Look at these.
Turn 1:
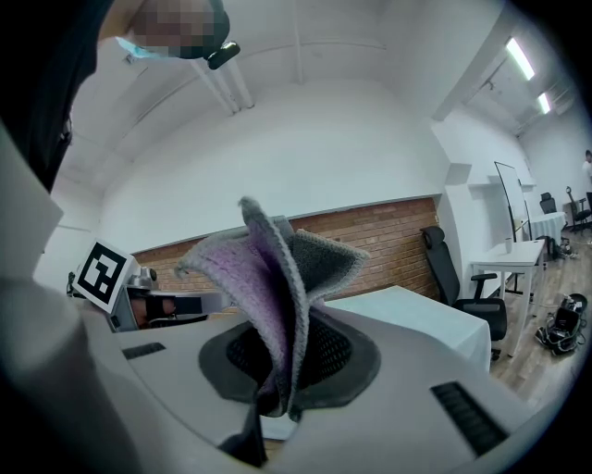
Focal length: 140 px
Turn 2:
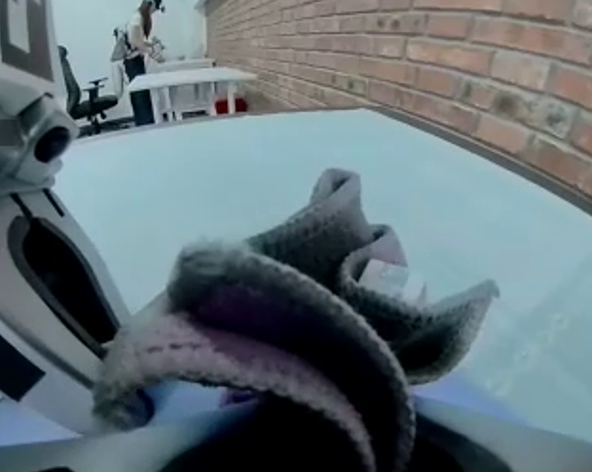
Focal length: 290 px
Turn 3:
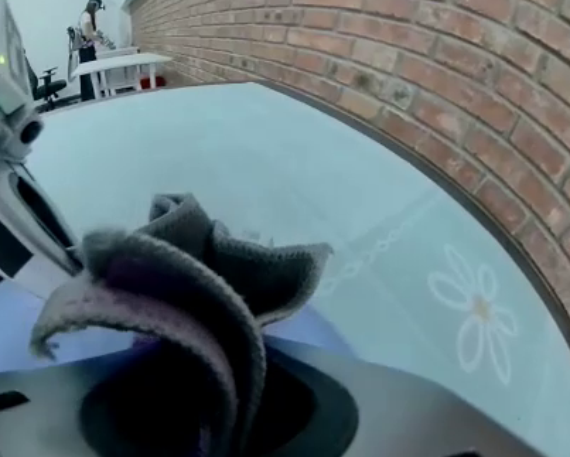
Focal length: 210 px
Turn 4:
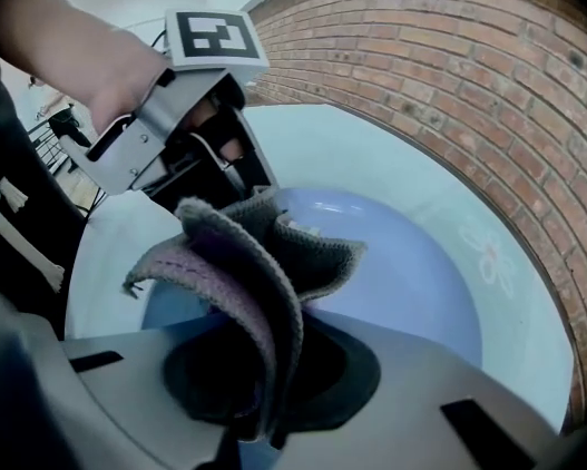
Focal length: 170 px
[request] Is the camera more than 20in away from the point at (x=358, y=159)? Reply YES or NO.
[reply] NO
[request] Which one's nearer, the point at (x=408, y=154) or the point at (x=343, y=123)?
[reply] The point at (x=408, y=154)
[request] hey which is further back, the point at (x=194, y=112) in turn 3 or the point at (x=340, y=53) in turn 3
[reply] The point at (x=340, y=53) in turn 3
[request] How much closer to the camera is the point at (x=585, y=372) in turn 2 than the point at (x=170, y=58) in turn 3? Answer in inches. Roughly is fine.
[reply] 35in
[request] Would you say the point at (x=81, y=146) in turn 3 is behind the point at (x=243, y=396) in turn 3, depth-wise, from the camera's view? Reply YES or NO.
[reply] YES
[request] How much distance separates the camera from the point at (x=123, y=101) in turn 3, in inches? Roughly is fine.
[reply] 14in
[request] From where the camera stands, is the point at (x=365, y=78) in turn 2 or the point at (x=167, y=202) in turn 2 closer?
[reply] The point at (x=167, y=202) in turn 2
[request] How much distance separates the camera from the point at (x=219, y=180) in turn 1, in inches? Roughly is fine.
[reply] 44in
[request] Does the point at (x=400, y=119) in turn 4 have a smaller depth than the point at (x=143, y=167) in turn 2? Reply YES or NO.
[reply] NO
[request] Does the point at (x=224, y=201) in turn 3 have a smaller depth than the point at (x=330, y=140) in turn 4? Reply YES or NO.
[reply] YES
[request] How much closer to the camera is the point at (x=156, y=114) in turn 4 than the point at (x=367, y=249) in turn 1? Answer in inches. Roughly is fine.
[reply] 39in
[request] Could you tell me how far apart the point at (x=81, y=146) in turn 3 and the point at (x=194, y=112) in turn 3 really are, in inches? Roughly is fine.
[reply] 8in
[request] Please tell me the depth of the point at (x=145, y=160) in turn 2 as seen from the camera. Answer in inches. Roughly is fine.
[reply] 15in
